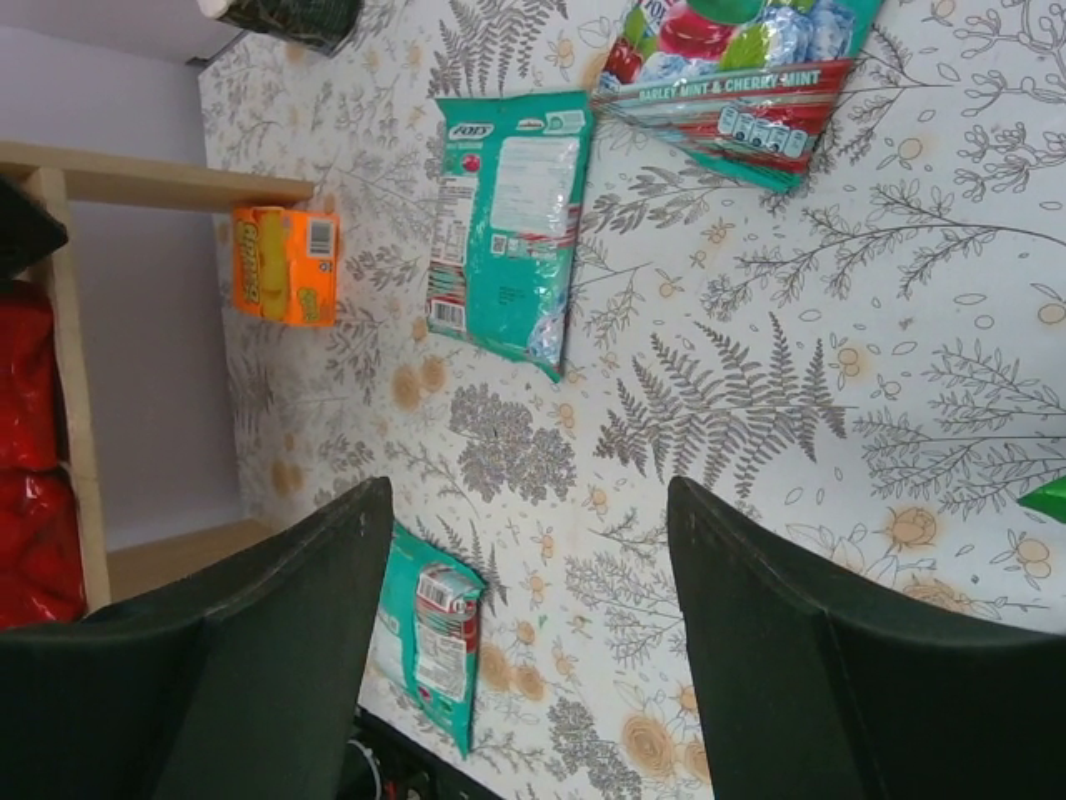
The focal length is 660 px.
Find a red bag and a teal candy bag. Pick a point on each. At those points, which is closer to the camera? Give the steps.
Red bag: pixel (27, 357), depth ≈ 49.3 cm
Teal candy bag: pixel (517, 150), depth ≈ 41.1 cm
Comparison: 41.1 < 49.3
Closer: teal candy bag
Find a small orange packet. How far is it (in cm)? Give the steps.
Position in the image: (283, 245)
Edges: (282, 321), (287, 208)
Size in pixels = √((287 - 282)² + (321 - 208)²) = 113 px
Actual size ≈ 10.3 cm
Distance from the camera = focal length × actual size / size in pixels = 660 × 10.3 / 113 = 60.2 cm
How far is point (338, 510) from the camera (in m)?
0.118
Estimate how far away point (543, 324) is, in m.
0.415
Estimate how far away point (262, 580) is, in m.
0.086
